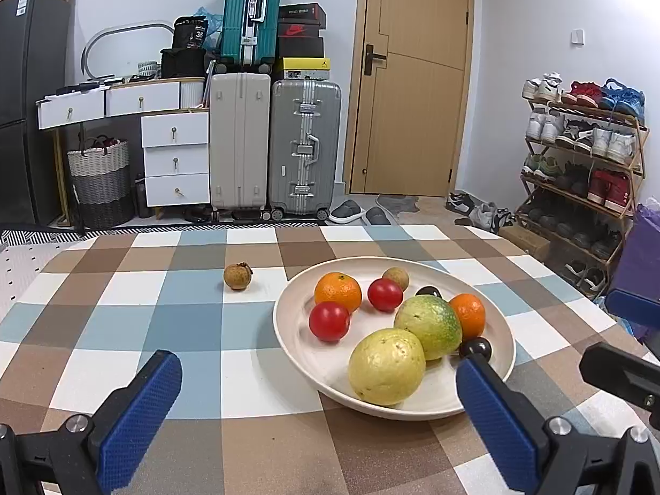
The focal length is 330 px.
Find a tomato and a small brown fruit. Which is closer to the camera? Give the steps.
Tomato: pixel (328, 318), depth ≈ 24.3 cm
Small brown fruit: pixel (239, 274), depth ≈ 30.7 cm
Comparison: 24.3 < 30.7
Closer: tomato
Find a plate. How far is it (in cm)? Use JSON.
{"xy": [319, 361], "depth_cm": 23.5}
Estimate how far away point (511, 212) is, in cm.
185.3
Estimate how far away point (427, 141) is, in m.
2.210
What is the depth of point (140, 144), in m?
1.521
